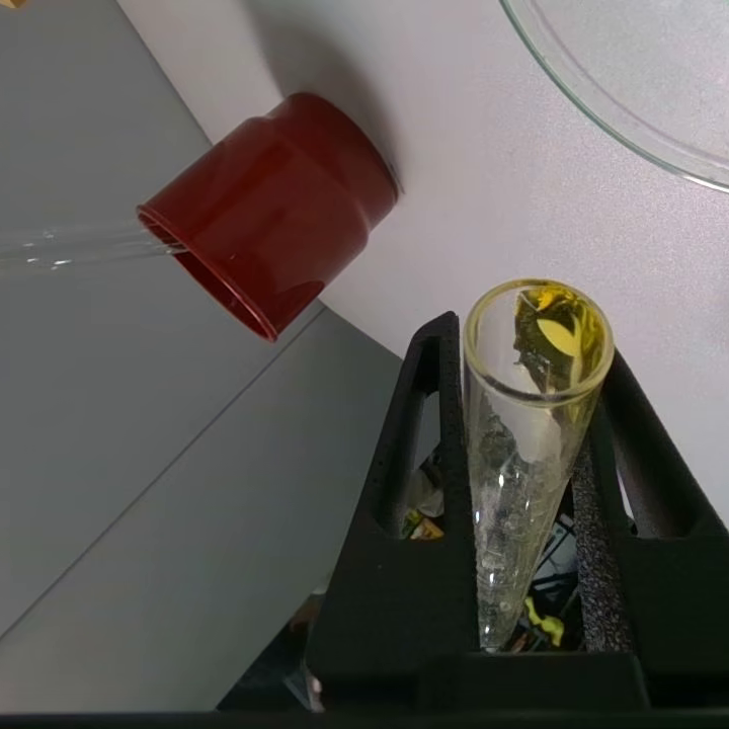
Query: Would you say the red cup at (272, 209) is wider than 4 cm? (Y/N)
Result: Y
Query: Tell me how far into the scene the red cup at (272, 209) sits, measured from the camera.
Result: From the viewpoint of this photo, the red cup at (272, 209) is 27.0 cm away.
